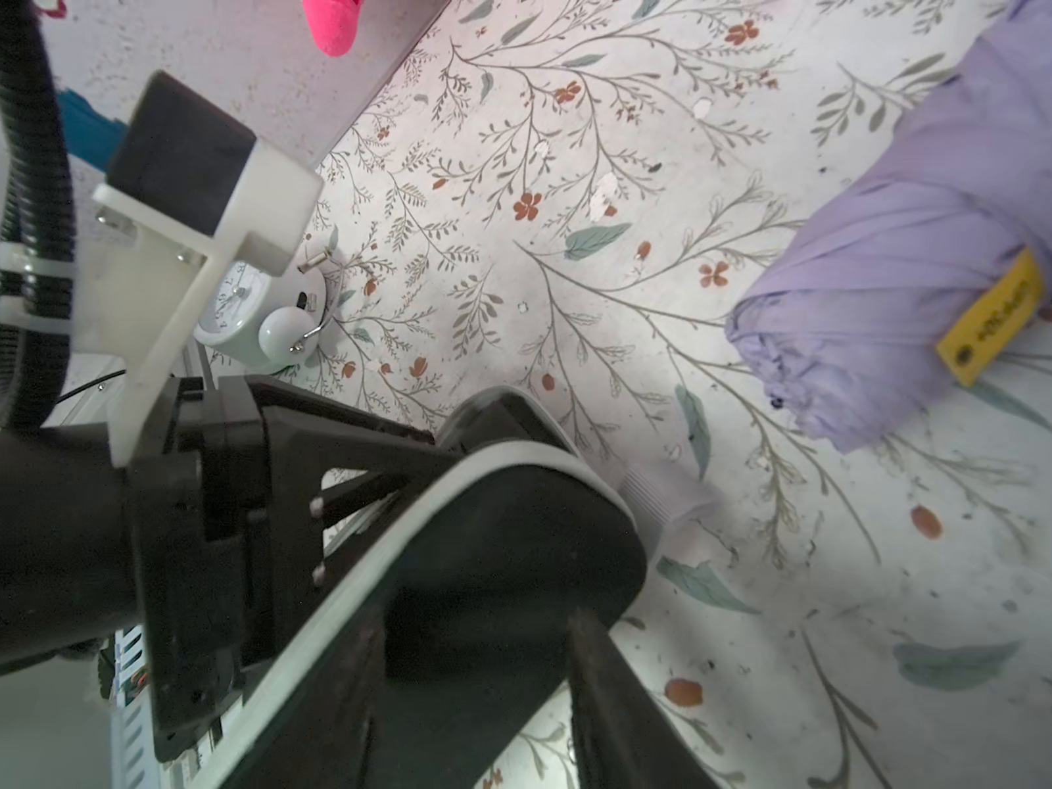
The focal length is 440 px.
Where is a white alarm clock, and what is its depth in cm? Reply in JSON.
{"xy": [260, 321], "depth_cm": 28.1}
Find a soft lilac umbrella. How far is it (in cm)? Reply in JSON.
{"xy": [992, 176], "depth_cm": 11.0}
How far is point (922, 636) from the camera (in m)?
0.120
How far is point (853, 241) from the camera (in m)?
0.123
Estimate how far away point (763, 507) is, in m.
0.148
